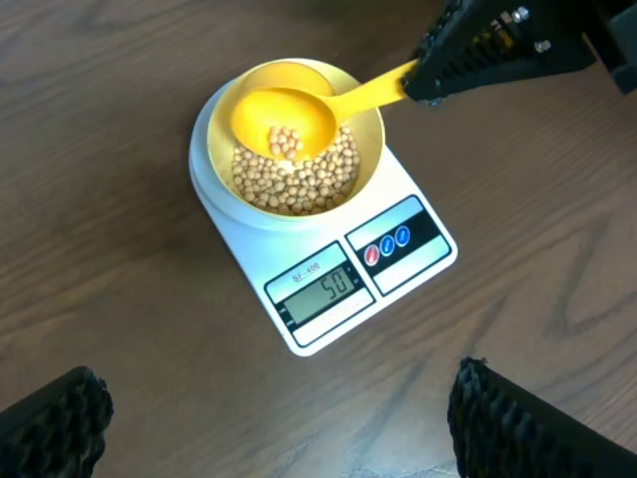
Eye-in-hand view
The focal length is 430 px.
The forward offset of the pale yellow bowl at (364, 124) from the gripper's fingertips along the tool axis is 242 millimetres.
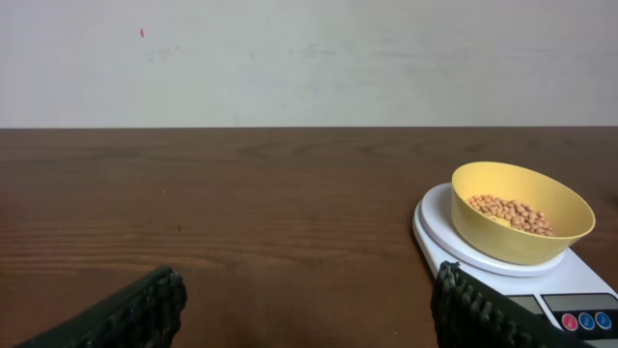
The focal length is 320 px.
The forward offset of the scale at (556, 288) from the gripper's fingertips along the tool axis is 134 millimetres.
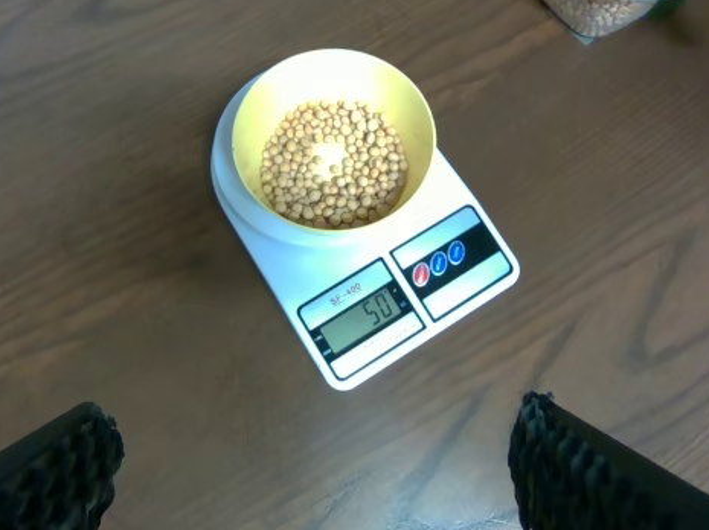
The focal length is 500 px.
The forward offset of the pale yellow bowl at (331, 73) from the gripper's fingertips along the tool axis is 263 millimetres.
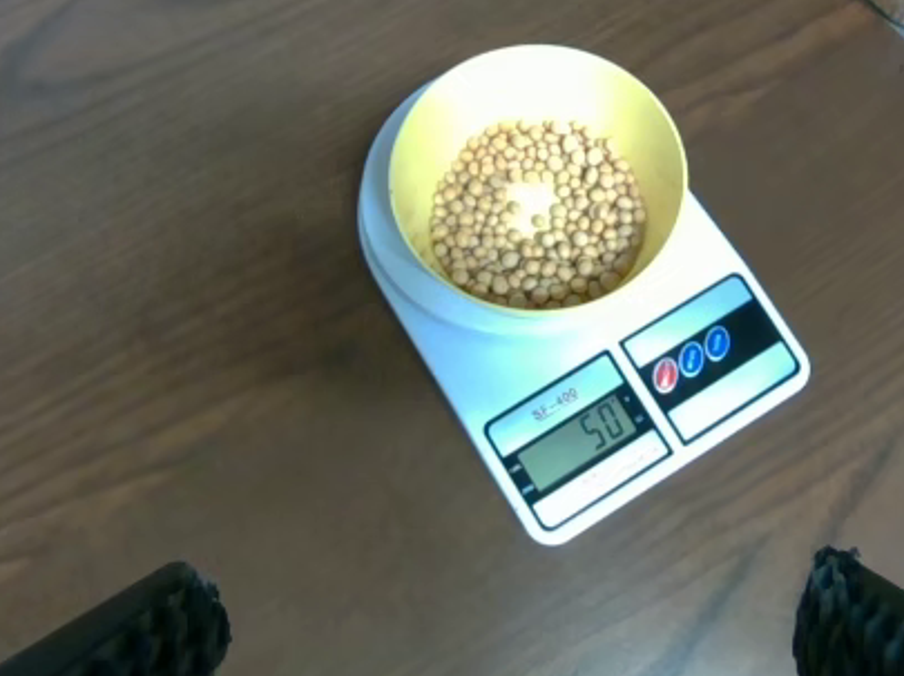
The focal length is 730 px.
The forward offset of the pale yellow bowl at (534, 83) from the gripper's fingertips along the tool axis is 263 millimetres.
